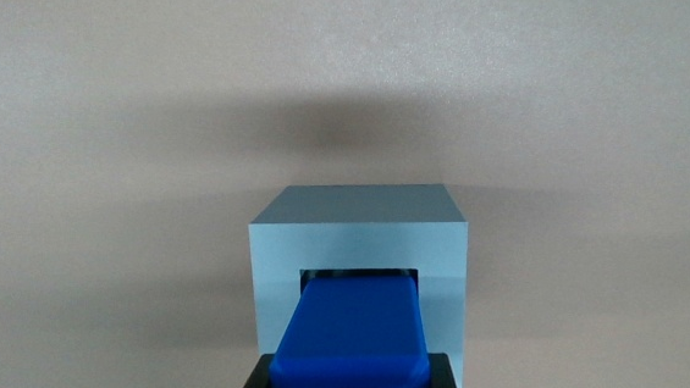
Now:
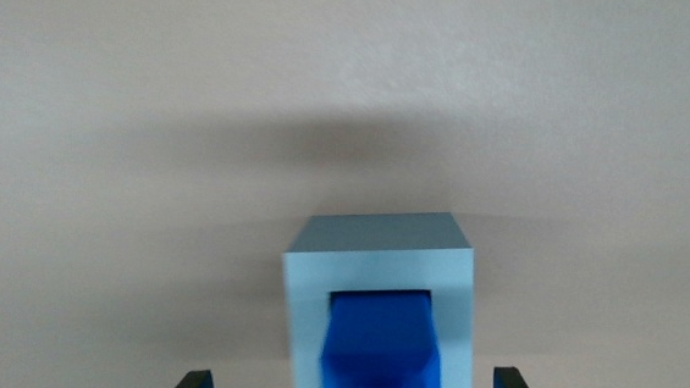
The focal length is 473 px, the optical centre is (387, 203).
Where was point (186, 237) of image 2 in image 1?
[146, 208]
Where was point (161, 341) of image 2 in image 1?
[122, 323]
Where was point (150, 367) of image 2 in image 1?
[110, 352]
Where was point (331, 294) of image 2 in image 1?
[302, 273]
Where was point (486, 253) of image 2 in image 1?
[481, 228]
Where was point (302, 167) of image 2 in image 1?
[276, 131]
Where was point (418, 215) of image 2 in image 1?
[406, 186]
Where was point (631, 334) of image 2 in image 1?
[637, 319]
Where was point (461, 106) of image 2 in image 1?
[455, 63]
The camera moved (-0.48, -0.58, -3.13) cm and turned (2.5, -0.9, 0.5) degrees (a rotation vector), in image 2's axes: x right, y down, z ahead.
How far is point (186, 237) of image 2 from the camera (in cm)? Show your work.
In image 1: (146, 208)
Lens distortion: small
Corrected for the turn = (146, 208) rotated by (-2.5, 0.9, -0.5) degrees = (155, 231)
Disparity in x = 155 - 186 = -31 px
Pixels from centre = 155 - 387 = -232 px
Depth = (focal length × move right - pixels from centre × move ahead) / disparity = (473 × (-0.48) - (-232) × (-3.13)) / (-31) = (-227.04 - 726.16) / (-31) = -953.2 / (-31) = 30.7 cm
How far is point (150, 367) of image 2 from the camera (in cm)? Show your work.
In image 1: (110, 352)
Lens distortion: small
Corrected for the turn = (110, 352) rotated by (-2.5, 0.9, -0.5) degrees = (117, 376)
Disparity in x = 117 - 150 = -33 px
Pixels from centre = 117 - 387 = -270 px
Depth = (focal length × move right - pixels from centre × move ahead) / disparity = (473 × (-0.48) - (-270) × (-3.13)) / (-33) = (-227.04 - 845.1) / (-33) = -1072.14 / (-33) = 32.5 cm
